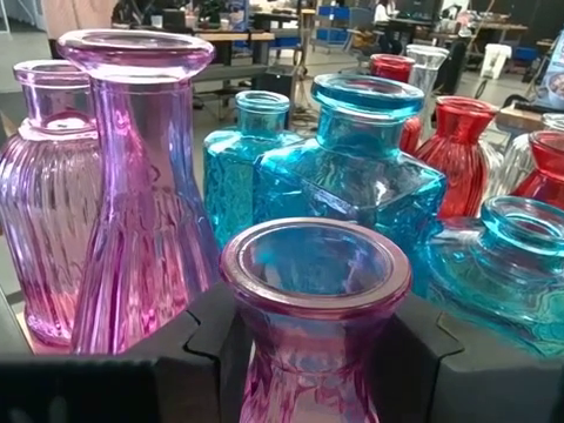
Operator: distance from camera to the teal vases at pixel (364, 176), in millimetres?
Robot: By my estimate, the teal vases at pixel (364, 176) are 150 millimeters from the camera.
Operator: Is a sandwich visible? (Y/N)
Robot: N.
